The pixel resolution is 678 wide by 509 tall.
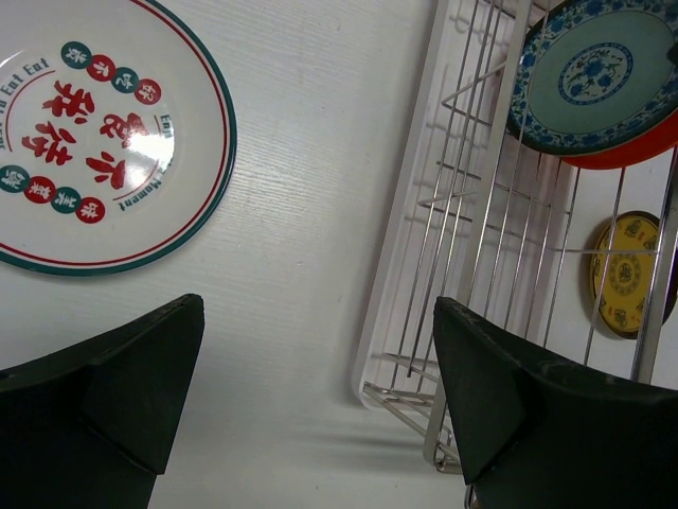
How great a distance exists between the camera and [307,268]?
359 mm

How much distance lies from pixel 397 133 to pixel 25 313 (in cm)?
33.1

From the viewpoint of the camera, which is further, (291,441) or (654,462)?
(291,441)

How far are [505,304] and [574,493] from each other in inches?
15.31

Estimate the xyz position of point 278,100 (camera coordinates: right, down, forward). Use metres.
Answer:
(-0.044, -0.132, 0.346)

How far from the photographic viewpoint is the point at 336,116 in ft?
1.195

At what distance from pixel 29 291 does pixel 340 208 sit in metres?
0.243

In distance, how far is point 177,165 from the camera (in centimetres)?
30.9

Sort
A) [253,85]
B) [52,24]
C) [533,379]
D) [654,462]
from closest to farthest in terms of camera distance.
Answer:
[654,462] → [533,379] → [52,24] → [253,85]

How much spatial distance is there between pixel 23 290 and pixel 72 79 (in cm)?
15.1

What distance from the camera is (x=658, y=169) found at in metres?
0.514

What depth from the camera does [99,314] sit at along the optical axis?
0.998 ft

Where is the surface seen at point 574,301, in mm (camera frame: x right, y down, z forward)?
(278, 49, 470)

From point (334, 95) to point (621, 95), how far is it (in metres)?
0.229

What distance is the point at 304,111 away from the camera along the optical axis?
35.4 cm

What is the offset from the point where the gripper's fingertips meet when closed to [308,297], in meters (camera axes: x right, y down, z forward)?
(-0.014, 0.017, 0.210)

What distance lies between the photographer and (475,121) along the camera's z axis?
39.4 centimetres

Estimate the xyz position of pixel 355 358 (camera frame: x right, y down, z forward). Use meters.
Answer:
(0.022, 0.091, 0.376)

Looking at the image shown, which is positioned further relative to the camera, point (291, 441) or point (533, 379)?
point (291, 441)

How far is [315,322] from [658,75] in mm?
326

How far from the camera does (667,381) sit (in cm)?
53.0

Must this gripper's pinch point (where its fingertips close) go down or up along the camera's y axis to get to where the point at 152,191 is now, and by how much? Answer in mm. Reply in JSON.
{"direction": "up", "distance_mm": 66}

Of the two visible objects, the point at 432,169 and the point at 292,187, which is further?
the point at 432,169

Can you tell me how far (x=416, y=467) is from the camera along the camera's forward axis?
0.404 metres

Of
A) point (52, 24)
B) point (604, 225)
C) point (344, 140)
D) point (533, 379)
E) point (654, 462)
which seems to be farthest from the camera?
point (604, 225)

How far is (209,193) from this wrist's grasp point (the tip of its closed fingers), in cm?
19.8

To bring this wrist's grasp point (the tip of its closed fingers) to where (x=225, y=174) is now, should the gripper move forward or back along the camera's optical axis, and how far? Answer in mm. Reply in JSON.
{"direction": "forward", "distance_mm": 168}
